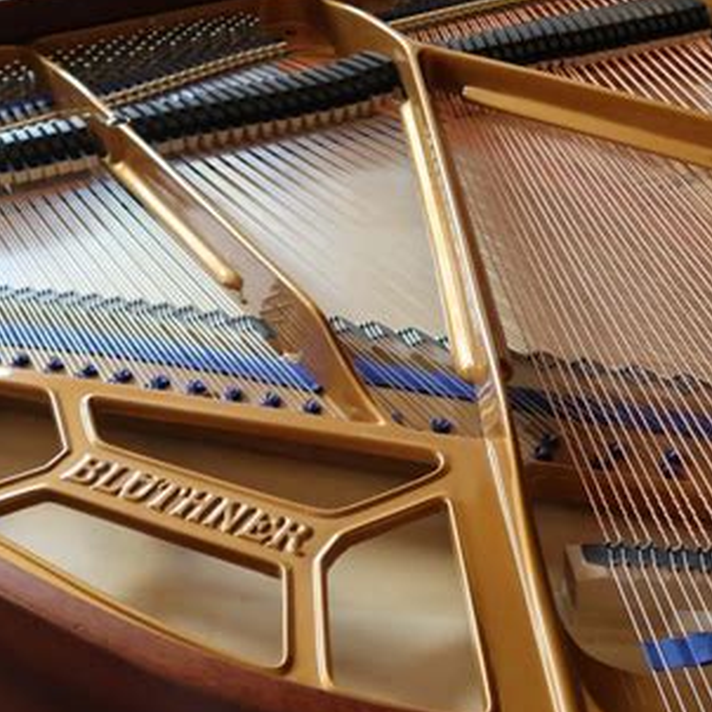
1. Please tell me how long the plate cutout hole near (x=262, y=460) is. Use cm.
26.7 centimetres
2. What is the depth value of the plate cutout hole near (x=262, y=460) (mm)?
1620 millimetres
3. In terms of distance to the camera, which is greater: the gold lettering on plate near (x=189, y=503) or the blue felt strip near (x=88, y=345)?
the blue felt strip
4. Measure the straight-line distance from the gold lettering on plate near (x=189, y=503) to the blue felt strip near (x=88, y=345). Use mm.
332 millimetres
